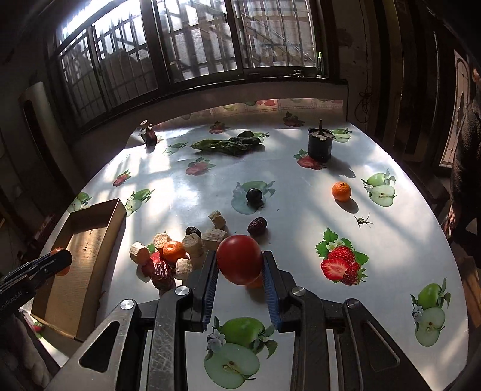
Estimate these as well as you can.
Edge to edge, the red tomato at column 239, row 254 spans 2.8 cm.
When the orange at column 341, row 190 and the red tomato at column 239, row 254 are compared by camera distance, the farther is the orange.
